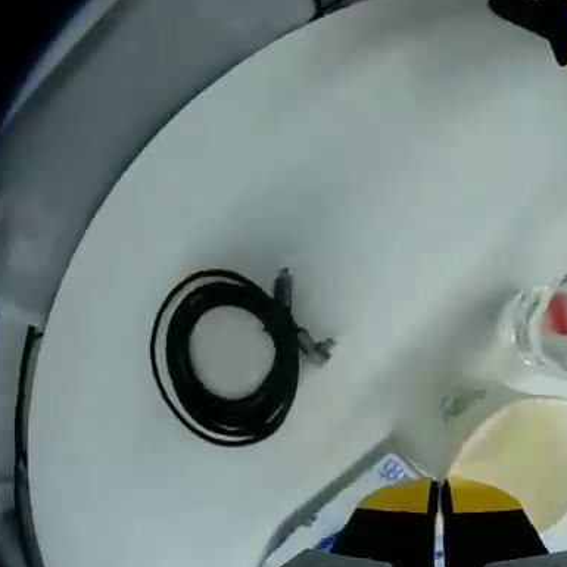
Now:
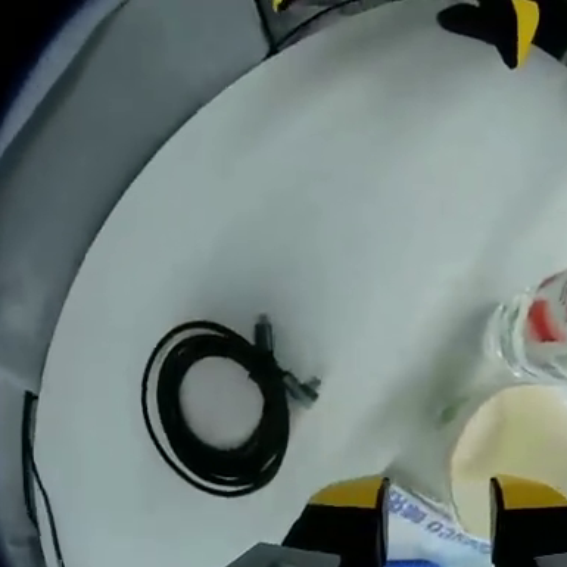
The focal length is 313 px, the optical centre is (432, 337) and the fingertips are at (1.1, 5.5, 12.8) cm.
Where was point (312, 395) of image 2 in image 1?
[325, 355]
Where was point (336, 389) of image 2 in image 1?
[348, 352]
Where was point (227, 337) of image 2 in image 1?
[244, 287]
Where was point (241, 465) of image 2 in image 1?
[245, 416]
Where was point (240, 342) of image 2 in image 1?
[258, 293]
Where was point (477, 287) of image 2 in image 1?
[499, 273]
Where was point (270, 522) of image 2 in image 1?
[268, 475]
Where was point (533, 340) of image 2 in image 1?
[550, 332]
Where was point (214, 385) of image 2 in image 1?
[226, 334]
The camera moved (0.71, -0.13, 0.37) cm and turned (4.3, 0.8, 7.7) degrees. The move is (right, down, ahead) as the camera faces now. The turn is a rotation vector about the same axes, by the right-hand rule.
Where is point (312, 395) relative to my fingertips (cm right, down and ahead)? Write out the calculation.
In image 1: (325, 355)
Lens distortion: too large to triangulate
Depth ≈ 16.8 cm
Right of the camera ≈ -6.9 cm
Down from the camera ≈ 3.3 cm
Offset = (right, down, depth) - fingertips = (-6.9, 3.3, 16.8) - (1.1, 5.5, 12.8) = (-8.0, -2.2, 4.0) cm
Between the fingers? no
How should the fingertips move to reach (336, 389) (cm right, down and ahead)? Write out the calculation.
In image 1: (348, 352)
Lens distortion: too large to triangulate
Depth ≈ 18.4 cm
Right of the camera ≈ -5.9 cm
Down from the camera ≈ 3.2 cm
Offset = (right, down, depth) - fingertips = (-5.9, 3.2, 18.4) - (1.1, 5.5, 12.8) = (-7.0, -2.3, 5.6) cm
Between the fingers? no
